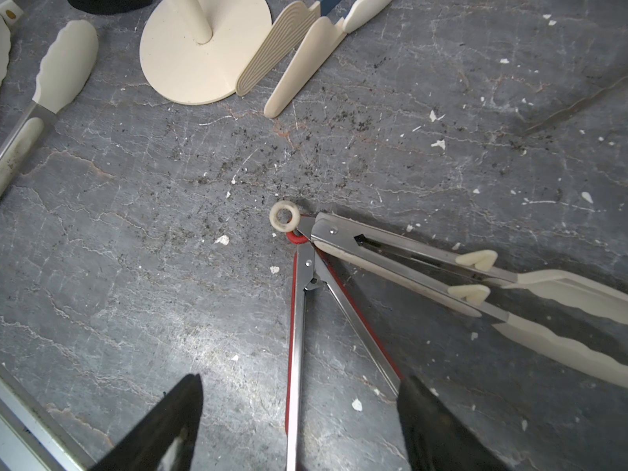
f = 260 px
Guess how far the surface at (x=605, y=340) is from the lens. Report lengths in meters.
0.190

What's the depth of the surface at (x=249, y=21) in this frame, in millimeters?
257

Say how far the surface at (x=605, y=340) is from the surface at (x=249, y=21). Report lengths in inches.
14.9

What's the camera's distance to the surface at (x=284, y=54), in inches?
9.7

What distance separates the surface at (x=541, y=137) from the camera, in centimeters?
21.7

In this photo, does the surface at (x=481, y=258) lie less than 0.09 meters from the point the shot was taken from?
Nope

